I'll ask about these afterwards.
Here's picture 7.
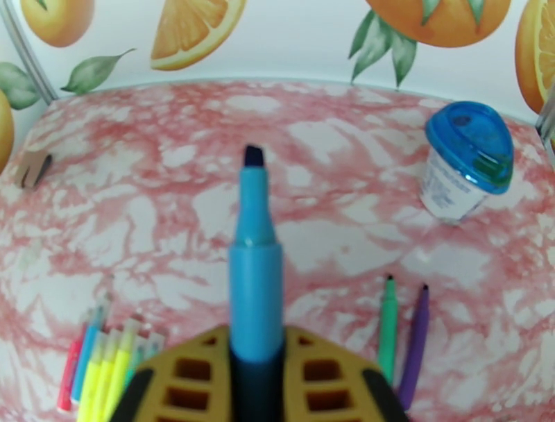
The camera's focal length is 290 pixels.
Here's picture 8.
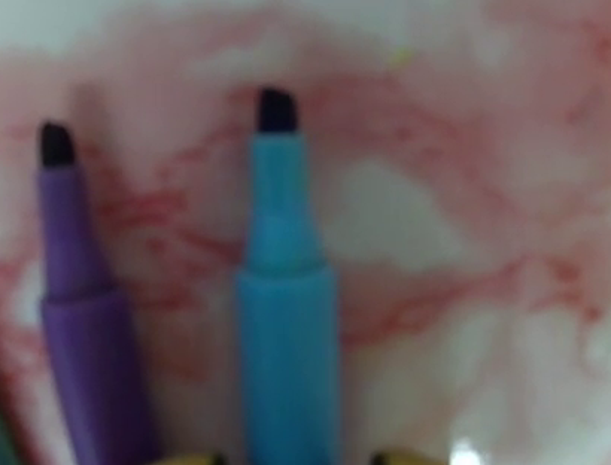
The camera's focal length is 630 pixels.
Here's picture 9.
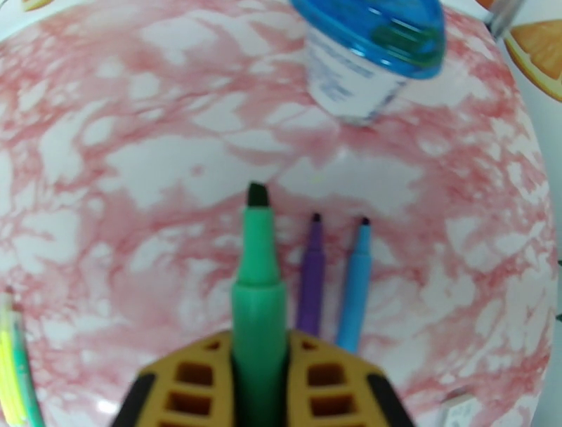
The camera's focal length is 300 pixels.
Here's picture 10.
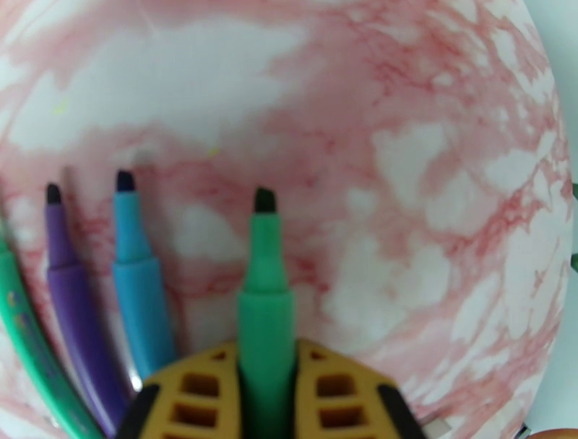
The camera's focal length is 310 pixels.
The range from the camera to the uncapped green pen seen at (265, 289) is 7 centimetres.
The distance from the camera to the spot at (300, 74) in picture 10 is 9 centimetres.
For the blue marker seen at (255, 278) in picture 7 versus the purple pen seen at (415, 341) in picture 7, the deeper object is the purple pen.
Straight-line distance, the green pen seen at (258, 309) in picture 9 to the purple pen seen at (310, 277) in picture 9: 11 centimetres.
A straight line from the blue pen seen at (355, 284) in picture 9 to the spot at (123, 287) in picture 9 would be 16 centimetres long.
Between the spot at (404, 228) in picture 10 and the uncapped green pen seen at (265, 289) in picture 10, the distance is 6 centimetres.
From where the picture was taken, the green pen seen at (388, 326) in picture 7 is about 21 centimetres away.
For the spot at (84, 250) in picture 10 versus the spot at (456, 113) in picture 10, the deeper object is the spot at (456, 113) in picture 10.
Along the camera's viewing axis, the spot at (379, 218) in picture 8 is 10 centimetres out.
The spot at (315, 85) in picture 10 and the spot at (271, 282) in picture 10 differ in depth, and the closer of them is the spot at (271, 282) in picture 10.
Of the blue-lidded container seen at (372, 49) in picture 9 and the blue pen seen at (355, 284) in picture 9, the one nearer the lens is the blue-lidded container.
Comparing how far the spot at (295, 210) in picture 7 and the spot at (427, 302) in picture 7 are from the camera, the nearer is the spot at (427, 302) in picture 7.
